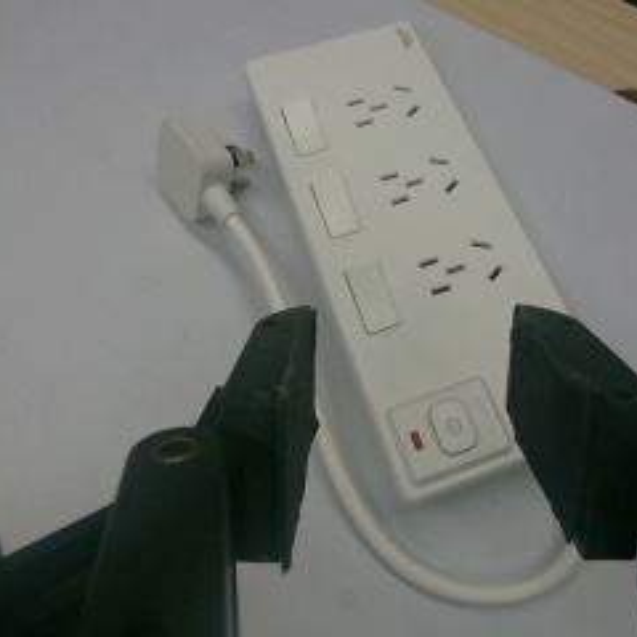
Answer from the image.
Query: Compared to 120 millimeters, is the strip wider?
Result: no
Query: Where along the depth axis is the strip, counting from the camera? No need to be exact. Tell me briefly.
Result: The strip sits 227 millimeters from the camera.
